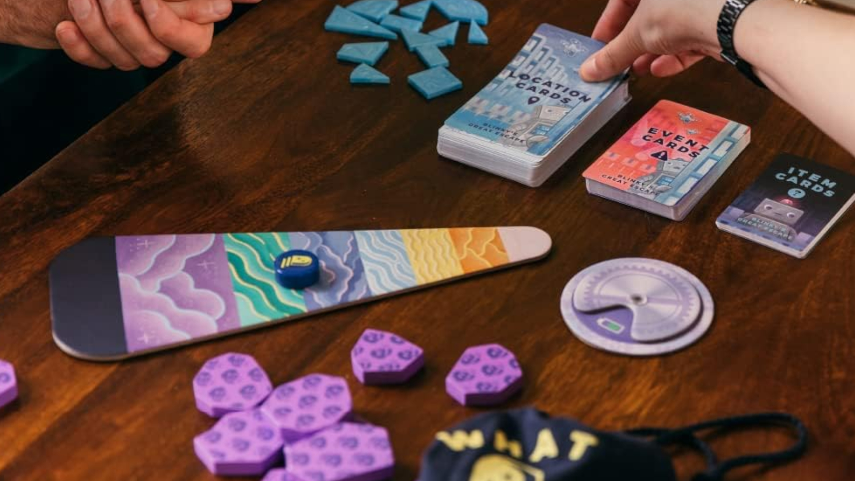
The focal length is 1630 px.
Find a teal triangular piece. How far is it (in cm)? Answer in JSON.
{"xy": [355, 25], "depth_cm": 120.6}
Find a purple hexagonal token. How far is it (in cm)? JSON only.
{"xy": [343, 454], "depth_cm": 84.7}
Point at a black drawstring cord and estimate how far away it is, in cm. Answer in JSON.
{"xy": [726, 425], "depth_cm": 87.4}
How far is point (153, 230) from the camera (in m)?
1.014
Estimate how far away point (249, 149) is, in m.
1.089
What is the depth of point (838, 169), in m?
1.044
